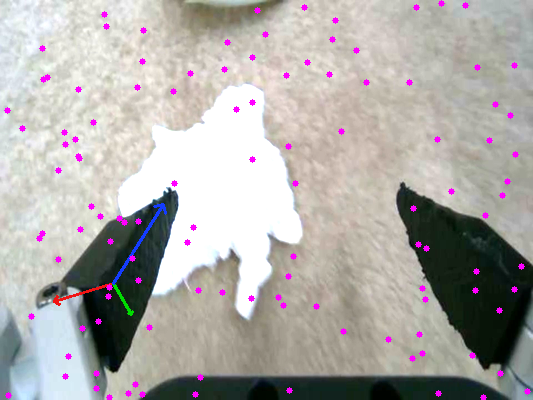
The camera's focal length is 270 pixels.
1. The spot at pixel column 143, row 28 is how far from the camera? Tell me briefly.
Around 23.8 cm.
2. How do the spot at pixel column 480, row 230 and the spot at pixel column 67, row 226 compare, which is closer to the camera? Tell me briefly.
Should be the spot at pixel column 480, row 230.
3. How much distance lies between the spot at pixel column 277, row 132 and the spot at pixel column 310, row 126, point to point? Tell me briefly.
Estimated: 2.8 cm.
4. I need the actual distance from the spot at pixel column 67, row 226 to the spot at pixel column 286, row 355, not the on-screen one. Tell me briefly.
~14.7 cm
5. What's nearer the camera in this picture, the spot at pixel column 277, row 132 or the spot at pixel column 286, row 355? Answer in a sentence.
It looks like the spot at pixel column 286, row 355 is nearer.
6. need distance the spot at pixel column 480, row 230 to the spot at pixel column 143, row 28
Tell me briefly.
Straight line: 26.3 cm.
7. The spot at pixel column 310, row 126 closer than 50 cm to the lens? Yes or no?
Yes.
